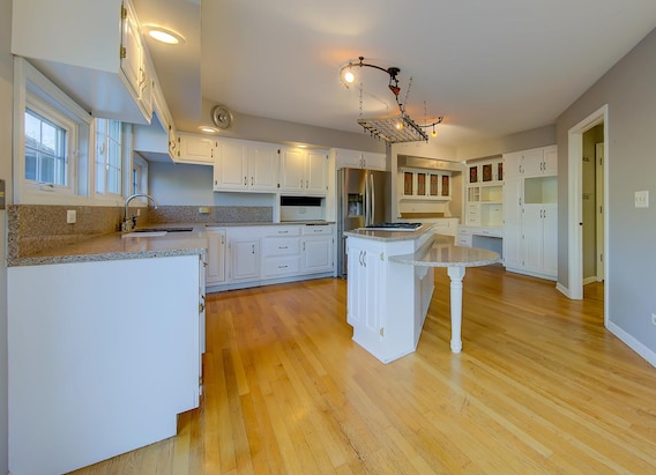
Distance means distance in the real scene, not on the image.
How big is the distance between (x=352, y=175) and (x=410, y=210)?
227cm

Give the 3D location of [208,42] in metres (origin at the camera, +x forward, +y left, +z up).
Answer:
(2.29, 1.00, 1.62)

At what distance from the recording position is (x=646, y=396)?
5.40ft

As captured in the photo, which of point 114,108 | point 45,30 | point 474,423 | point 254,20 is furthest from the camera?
point 254,20

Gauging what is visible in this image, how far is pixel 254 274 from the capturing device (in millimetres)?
4028

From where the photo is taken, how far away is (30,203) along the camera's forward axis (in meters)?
1.19

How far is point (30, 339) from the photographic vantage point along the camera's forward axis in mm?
1052

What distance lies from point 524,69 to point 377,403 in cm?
328

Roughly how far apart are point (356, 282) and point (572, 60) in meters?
2.82

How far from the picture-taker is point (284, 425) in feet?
4.55

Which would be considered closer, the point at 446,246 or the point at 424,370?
the point at 424,370

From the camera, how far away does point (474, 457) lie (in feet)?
3.99

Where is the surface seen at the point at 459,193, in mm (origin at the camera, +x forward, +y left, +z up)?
(6594, -3073, 1023)

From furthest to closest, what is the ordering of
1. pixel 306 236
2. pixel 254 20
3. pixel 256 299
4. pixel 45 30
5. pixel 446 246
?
pixel 306 236 → pixel 256 299 → pixel 446 246 → pixel 254 20 → pixel 45 30

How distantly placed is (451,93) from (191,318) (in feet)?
11.6

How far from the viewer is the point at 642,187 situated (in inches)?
86.2

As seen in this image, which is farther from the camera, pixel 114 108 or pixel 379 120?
pixel 379 120

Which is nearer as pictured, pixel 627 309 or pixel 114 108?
pixel 114 108

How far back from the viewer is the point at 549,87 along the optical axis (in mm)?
3115

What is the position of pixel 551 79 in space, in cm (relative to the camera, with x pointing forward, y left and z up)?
(293, -231, 164)

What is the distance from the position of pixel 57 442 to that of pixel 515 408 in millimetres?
2165

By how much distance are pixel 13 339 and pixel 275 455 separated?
3.76 ft

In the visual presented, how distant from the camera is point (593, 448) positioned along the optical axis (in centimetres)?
127
